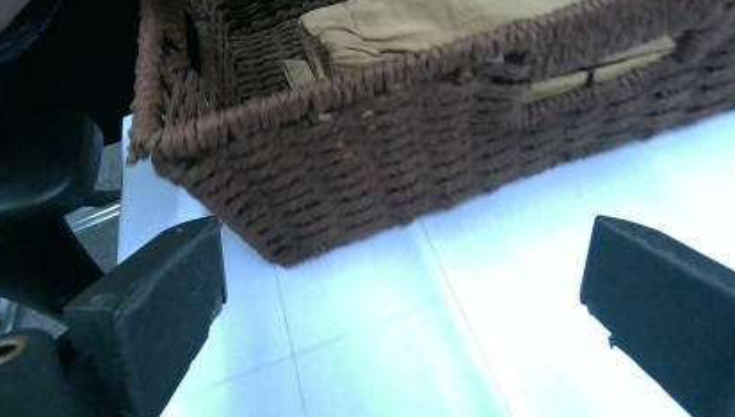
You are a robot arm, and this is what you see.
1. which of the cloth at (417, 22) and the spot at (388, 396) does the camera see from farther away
The cloth at (417, 22), it's more distant.
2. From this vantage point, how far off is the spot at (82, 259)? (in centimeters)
The depth is 32.4 cm.
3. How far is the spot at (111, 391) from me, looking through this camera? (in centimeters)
6.0 cm.
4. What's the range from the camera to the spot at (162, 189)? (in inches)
Looks like 11.3 in.
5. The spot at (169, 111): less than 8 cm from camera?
No
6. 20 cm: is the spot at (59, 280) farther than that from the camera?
Yes
